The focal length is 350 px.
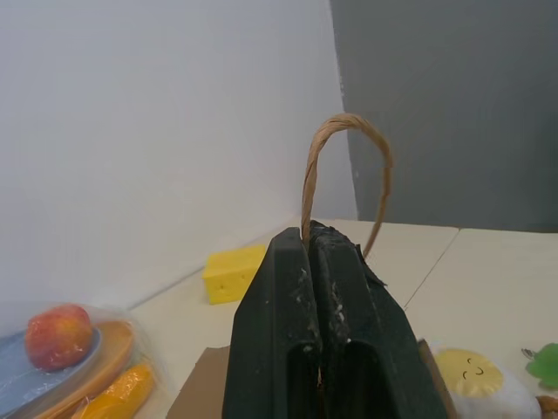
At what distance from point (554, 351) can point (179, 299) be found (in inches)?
19.70

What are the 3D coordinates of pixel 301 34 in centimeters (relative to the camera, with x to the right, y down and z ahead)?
(5.6, -43.0, 83.3)

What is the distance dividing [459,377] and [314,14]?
2.849ft

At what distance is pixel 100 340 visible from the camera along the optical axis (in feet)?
1.339

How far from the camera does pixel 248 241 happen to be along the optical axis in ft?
2.517

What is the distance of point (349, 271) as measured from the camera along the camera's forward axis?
0.228 feet

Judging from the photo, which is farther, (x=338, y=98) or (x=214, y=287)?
(x=338, y=98)

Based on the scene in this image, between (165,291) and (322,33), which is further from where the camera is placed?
(322,33)

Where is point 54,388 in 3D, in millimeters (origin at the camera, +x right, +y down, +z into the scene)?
(-215, 170, 327)

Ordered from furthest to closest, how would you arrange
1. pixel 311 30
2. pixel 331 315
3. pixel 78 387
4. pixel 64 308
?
pixel 311 30 → pixel 64 308 → pixel 78 387 → pixel 331 315

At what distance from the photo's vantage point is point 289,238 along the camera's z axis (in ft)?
0.267

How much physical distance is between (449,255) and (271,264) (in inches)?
21.00

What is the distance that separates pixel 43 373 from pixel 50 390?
0.122ft

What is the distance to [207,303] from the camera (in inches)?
21.75

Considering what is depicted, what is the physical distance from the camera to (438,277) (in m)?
0.479

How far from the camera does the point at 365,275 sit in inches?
2.76

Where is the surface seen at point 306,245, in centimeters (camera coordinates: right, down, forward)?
(0.7, 0.8, 8.5)

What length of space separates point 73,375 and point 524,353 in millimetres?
441

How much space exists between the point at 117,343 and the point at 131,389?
68 mm

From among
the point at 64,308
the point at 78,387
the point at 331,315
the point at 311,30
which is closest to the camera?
the point at 331,315

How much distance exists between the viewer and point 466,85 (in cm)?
84.6

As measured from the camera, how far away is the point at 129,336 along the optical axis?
0.415 m

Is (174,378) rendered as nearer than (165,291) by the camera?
Yes
